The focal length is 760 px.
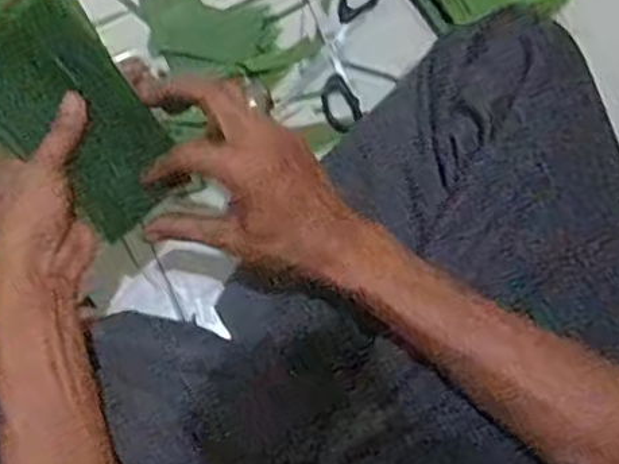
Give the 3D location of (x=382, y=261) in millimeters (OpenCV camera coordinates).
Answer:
(44, 18, 478)

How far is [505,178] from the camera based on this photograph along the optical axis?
546 millimetres

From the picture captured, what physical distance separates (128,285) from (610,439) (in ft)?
1.190

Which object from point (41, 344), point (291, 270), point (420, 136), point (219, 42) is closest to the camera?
point (41, 344)

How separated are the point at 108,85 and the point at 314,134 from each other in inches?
9.21

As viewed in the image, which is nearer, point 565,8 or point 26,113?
point 26,113

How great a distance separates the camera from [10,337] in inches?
16.28

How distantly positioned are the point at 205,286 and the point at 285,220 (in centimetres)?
18.8

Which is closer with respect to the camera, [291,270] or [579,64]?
[291,270]

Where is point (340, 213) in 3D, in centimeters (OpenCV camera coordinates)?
(1.9, -1.2, 48.2)

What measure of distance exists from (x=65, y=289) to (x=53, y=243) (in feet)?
0.094

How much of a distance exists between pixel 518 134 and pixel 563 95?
5.0cm

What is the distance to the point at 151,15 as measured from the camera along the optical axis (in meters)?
0.659

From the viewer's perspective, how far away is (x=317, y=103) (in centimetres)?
66.1

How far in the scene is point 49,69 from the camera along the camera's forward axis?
1.482 ft

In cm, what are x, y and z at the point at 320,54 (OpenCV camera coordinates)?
(0.8, -15.6, 66.6)

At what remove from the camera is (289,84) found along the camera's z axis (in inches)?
26.03

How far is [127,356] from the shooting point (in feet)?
1.715

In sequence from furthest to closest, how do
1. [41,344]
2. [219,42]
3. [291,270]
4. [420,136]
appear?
[219,42] → [420,136] → [291,270] → [41,344]

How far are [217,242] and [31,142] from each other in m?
0.132

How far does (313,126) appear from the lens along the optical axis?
0.657 meters

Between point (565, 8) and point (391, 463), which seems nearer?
point (391, 463)

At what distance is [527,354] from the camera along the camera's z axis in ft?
1.518
